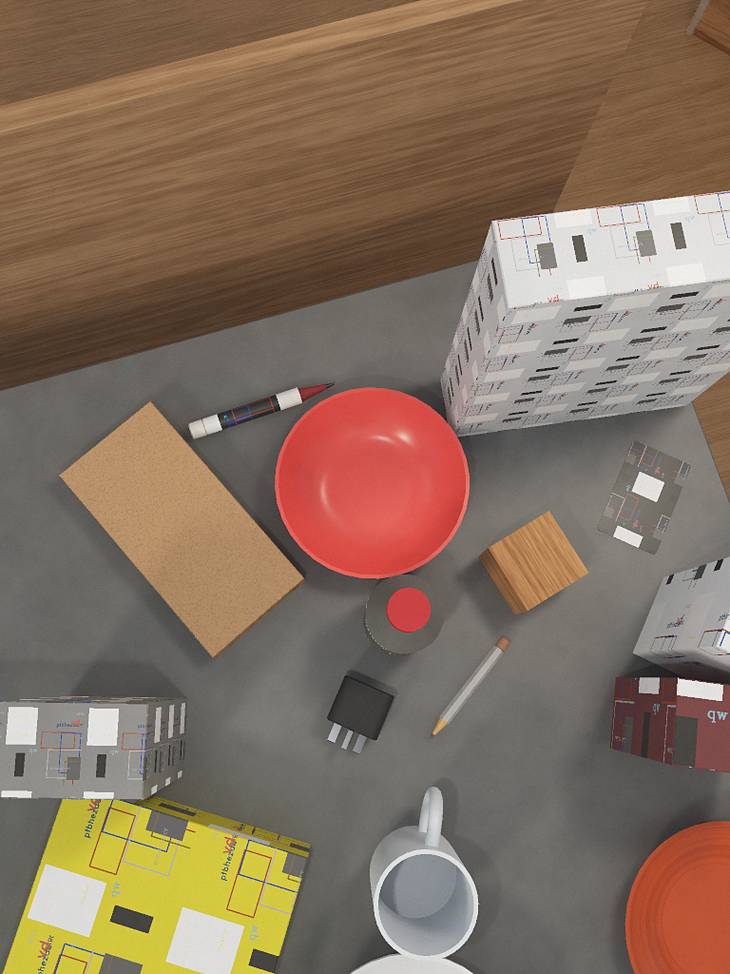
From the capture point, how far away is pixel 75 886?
70.8 centimetres

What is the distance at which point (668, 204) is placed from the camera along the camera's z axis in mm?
556

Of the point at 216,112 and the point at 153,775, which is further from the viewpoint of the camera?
the point at 216,112

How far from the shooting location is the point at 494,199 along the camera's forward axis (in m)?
1.017

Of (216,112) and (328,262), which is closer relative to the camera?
(216,112)

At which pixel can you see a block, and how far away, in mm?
[532,563], 763 mm

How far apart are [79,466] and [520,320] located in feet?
1.346

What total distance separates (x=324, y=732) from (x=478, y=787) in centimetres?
13.2

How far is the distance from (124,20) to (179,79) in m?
1.061

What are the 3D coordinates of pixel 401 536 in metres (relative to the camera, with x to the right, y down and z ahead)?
(0.031, 0.042, 0.815)

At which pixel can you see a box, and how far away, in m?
(90, 747), 0.627 m

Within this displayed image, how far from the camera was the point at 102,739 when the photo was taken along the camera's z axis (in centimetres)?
62.9

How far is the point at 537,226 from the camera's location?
21.72 inches

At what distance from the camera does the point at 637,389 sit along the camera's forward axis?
0.768 meters

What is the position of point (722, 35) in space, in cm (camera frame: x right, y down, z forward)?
(58.8, -74.1, 159.8)

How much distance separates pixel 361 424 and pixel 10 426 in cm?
30.1

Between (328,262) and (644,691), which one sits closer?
(644,691)

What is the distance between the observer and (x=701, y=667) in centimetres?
72.2

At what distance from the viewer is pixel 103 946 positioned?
0.701 meters
